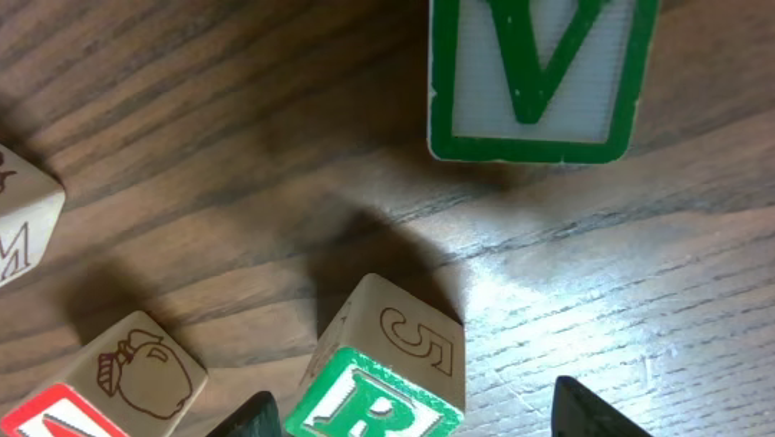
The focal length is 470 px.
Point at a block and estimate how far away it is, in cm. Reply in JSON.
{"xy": [95, 423], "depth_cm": 11.0}
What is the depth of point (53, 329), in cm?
13.9
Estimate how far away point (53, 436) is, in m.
0.114
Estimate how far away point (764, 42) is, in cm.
8.6
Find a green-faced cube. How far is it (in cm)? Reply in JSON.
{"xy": [538, 62], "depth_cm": 6.4}
